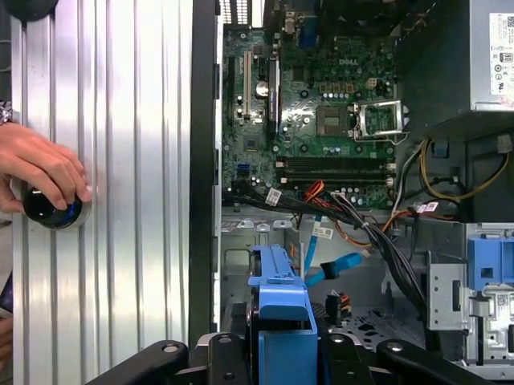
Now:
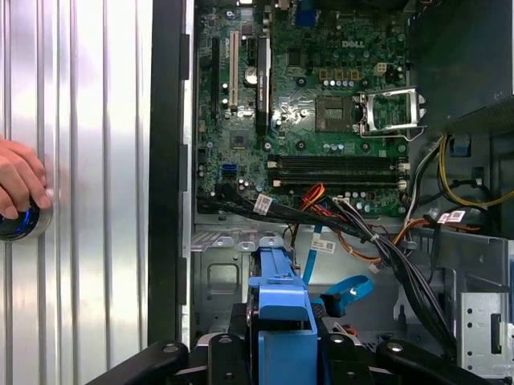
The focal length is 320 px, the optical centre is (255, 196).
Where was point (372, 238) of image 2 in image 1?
[363, 225]
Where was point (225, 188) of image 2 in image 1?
[240, 184]
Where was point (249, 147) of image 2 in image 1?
[260, 149]
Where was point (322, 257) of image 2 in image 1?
[322, 241]
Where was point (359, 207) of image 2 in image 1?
[353, 200]
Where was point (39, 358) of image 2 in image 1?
[80, 329]
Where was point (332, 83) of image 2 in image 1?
[331, 95]
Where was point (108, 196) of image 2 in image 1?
[139, 192]
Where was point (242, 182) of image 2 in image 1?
[254, 179]
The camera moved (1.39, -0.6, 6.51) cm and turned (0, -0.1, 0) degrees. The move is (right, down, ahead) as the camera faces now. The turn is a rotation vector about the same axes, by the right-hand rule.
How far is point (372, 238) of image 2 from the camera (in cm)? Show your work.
Match in image 1: (363, 225)
Lens distortion: small
Without the rotation = (363, 225) rotated by (0, 0.1, 0) degrees = (364, 225)
Disparity in y = 225 - 238 = -13 px
Pixels from centre = 225 - 196 = 29 px
Depth = (focal length * move down - pixels from centre * move ahead) / disparity = (320 * (-0.6) - 29 * 6.51) / (-13) = (-192 - 188.79) / (-13) = -380.79 / (-13) = 29.3 cm
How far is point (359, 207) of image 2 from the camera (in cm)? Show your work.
Match in image 1: (353, 200)
Lens distortion: small
Without the rotation = (353, 200) rotated by (0, 0.1, 0) degrees = (354, 200)
Disparity in y = 200 - 207 = -7 px, too small to triangulate
Depth ≈ 36.1 cm
